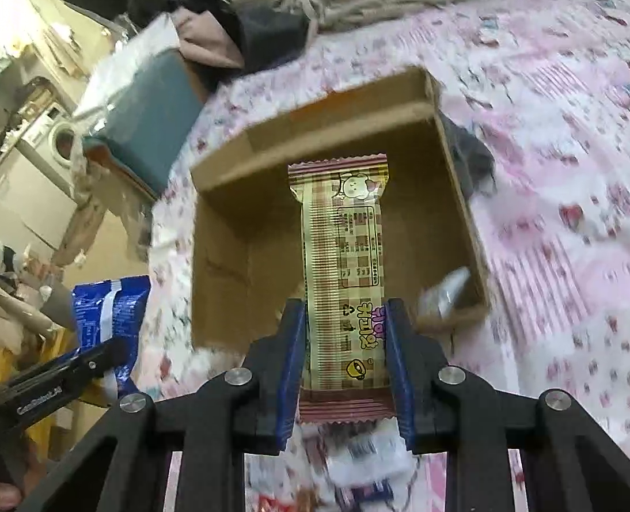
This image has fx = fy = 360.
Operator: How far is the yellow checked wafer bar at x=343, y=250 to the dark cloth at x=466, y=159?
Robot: I'd say 13.3 inches.
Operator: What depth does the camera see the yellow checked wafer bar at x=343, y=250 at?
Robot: It's roughly 4.7 inches from the lens.
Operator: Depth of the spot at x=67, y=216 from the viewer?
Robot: Close to 93.3 inches.
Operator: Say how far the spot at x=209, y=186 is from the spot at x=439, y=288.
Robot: About 10.8 inches, straight-line.
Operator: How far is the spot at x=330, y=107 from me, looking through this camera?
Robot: 19.2 inches, roughly.
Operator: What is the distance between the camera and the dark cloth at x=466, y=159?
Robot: 15.3 inches.
